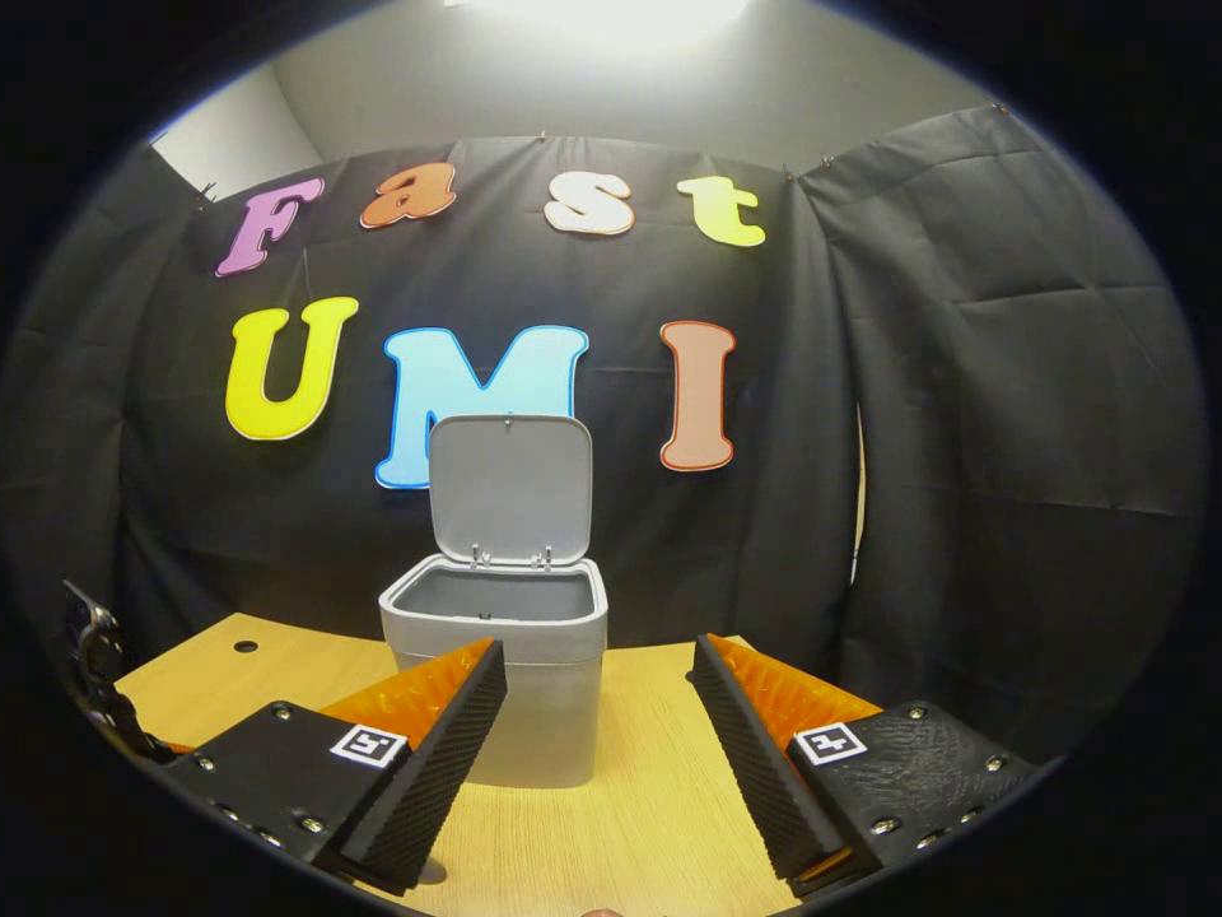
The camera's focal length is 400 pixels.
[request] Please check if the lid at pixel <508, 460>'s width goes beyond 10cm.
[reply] Yes.
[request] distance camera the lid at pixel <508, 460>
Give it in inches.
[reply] About 18in.
